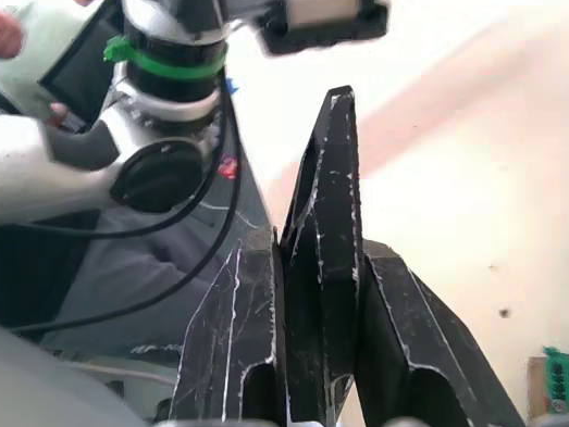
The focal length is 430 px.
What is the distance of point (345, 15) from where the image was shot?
0.12m

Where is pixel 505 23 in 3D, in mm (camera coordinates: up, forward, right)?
(139, 304, 161)

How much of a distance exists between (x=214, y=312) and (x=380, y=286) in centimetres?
2.6

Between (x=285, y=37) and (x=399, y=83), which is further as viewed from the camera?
(x=399, y=83)

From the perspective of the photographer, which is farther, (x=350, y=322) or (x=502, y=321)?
(x=502, y=321)

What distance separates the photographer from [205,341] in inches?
2.45

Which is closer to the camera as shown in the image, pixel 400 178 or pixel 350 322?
pixel 350 322

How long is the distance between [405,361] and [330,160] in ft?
0.12

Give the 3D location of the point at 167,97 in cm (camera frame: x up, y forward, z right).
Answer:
(6.9, 25.1, -6.9)

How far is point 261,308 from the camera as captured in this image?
0.06 metres

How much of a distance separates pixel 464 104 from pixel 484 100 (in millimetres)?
14

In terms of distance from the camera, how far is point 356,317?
0.07 meters

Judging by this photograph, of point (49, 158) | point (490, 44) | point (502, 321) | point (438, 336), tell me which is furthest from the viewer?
point (490, 44)

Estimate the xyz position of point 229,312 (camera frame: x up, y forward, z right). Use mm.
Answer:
(-15, 65, -8)

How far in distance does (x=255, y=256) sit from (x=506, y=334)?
0.17m

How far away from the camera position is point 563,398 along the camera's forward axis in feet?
0.56

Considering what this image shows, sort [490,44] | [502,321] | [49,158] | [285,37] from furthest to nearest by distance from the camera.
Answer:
[490,44] > [49,158] > [502,321] > [285,37]

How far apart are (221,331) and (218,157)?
0.25 m

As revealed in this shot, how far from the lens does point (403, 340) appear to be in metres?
0.06

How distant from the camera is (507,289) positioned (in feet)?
0.69

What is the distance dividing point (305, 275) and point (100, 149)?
23.2 centimetres

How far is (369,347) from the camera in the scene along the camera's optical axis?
0.07m

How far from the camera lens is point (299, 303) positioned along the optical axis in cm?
7.5
